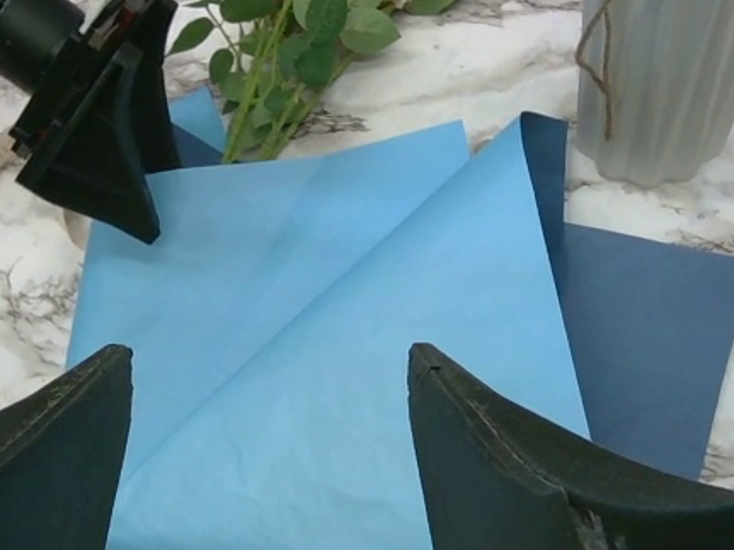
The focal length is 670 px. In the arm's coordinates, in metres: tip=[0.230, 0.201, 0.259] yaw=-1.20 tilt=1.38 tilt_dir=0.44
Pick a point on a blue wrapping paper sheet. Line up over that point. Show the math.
Blue wrapping paper sheet: pixel (292, 281)
Spot straight below the gripper: (432, 517)
Gap right in the image ≈ -0.075 m
Gap up in the image ≈ 0.149 m
Image right, in the arm's axes = (cos(yaw), sin(yaw)) = (cos(-1.20), sin(-1.20)) = (0.362, -0.932)
Image up, in the arm's axes = (-sin(yaw), cos(yaw)) = (0.932, 0.362)
Move = gap right × image right + gap up × image up = -0.075 × (0.362, -0.932) + 0.149 × (0.932, 0.362) = (0.112, 0.124) m
Goal = tip + move = (0.230, 0.201) + (0.112, 0.124) = (0.342, 0.325) m
Length of the move = √(0.112² + 0.124²) = 0.167 m
Already lined up (within 0.02 m)? 0.167 ≥ 0.02, so no
